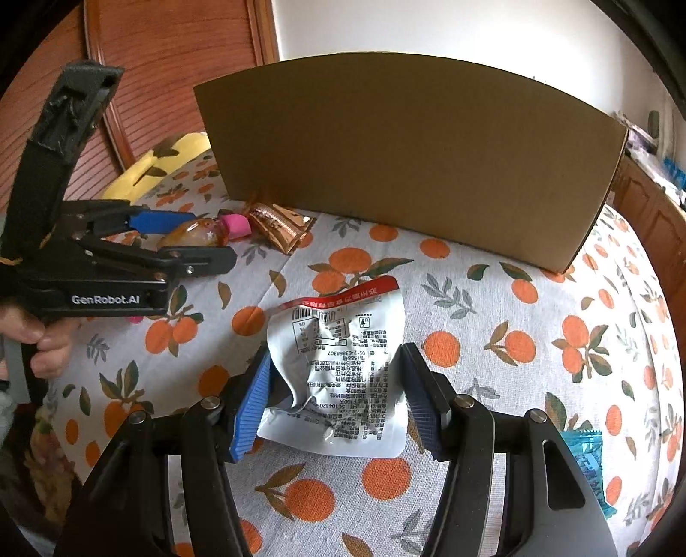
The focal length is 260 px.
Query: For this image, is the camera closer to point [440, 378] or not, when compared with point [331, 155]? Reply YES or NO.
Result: YES
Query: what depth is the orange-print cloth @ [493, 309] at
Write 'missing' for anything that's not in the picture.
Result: 13.5 cm
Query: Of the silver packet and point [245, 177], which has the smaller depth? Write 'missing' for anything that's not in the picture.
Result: the silver packet
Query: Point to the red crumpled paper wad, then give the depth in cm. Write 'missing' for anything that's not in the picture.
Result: missing
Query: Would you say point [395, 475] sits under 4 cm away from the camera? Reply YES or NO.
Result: NO
